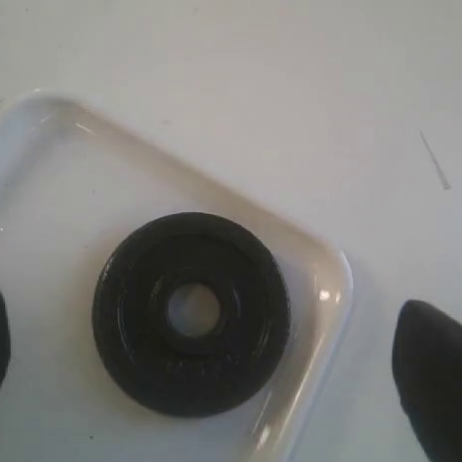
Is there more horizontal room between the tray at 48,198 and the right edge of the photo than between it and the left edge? yes
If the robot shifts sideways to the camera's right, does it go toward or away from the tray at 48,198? away from
